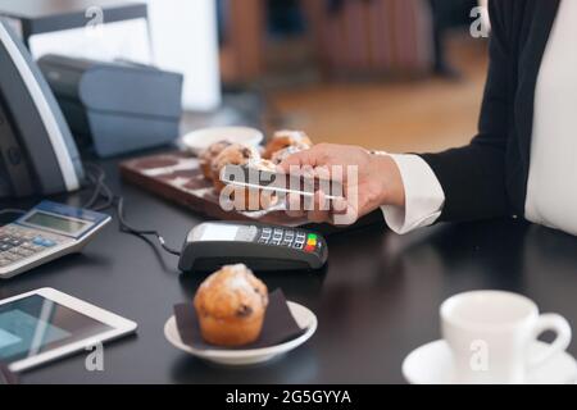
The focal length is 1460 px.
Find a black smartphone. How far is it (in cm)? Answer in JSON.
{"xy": [280, 182], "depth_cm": 159.2}
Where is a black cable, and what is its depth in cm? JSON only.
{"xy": [119, 209], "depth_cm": 177.8}
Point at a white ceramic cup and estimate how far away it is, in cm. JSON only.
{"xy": [498, 336], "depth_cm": 123.8}
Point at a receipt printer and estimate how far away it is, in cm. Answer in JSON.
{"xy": [116, 103], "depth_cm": 205.7}
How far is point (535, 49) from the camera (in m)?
1.664
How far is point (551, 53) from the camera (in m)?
1.658
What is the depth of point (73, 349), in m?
1.385
